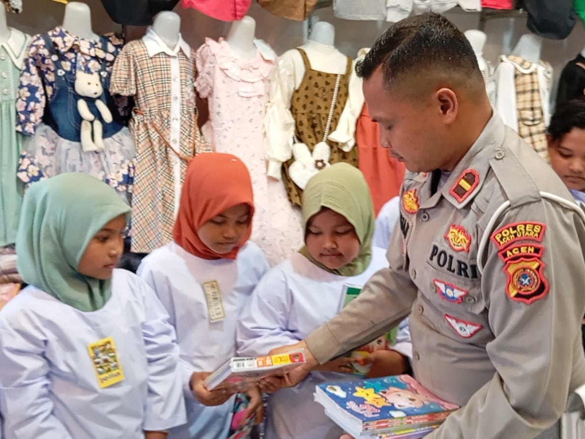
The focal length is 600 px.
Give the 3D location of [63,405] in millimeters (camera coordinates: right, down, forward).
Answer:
(-627, 508, 1670)

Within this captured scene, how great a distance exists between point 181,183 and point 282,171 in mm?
488

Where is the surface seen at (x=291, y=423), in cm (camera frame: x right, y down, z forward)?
(0, 65, 193)

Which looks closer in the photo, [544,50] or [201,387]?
[201,387]

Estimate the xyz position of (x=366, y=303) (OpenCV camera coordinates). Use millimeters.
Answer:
(190, 216, 1552)

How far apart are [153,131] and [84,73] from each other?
1.21ft

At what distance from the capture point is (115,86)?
261 centimetres

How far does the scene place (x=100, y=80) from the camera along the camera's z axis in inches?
103

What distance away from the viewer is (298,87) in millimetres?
2914

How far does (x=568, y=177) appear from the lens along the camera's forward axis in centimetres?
196

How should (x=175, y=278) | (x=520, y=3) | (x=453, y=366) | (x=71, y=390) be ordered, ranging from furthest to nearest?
(x=520, y=3)
(x=175, y=278)
(x=71, y=390)
(x=453, y=366)

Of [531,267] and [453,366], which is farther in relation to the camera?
[453,366]

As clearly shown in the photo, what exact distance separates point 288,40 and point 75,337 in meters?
2.19

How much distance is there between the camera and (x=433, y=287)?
4.08 ft

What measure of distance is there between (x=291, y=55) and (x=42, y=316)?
1776mm

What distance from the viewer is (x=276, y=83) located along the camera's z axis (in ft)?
9.47

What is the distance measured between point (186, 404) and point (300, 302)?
0.52 metres

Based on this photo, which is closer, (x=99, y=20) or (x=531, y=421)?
(x=531, y=421)

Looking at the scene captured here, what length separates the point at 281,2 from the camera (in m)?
2.85

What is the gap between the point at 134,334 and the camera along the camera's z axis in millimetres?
1781

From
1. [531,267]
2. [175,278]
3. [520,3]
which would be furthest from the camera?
[520,3]

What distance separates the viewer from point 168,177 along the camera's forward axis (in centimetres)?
274

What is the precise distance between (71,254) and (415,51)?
108 cm
